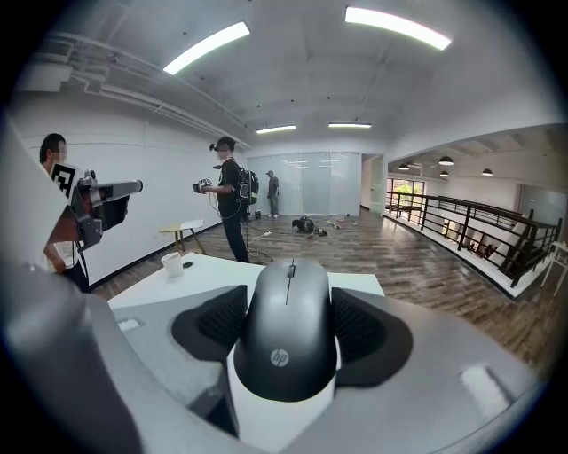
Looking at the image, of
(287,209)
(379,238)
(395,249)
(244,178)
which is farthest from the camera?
(287,209)

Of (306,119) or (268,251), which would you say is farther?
(306,119)

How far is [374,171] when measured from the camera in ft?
14.398

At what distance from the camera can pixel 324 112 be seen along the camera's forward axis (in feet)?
10.709

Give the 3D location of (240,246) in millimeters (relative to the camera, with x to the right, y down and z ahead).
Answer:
(-553, 227, 1488)

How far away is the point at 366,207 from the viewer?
18.247 feet

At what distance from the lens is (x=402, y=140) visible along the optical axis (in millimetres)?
2774

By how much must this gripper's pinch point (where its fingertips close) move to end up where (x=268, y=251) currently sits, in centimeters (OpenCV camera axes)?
(-34.6, 37.9, 217.1)

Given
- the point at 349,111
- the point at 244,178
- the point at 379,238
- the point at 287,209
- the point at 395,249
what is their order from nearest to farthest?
the point at 244,178 < the point at 395,249 < the point at 379,238 < the point at 349,111 < the point at 287,209

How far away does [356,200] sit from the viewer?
4.387 m

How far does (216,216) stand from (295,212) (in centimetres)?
271.2

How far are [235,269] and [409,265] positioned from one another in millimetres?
2152

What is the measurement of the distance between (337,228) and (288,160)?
114.95 inches

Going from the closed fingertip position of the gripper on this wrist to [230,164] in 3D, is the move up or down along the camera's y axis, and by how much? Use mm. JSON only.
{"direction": "up", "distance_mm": 680}

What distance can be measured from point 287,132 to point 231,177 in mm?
4067

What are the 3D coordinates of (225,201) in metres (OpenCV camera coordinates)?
(-0.644, -0.253, 1.283)

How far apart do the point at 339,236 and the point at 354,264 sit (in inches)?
43.83

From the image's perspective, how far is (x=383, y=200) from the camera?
162.24 inches

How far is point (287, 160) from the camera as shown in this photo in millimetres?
4453

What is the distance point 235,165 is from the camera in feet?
4.139

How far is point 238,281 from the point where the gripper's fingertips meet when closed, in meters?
0.351

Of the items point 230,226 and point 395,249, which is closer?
point 230,226

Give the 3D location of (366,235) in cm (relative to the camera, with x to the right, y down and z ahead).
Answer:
(169.0, 19.4, 266.2)

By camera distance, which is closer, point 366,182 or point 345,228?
point 345,228

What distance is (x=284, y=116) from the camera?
3.528 meters

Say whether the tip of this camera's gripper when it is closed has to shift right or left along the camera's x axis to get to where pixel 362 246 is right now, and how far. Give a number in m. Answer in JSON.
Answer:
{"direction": "right", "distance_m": 1.302}

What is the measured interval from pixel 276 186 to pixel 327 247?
9.564 feet
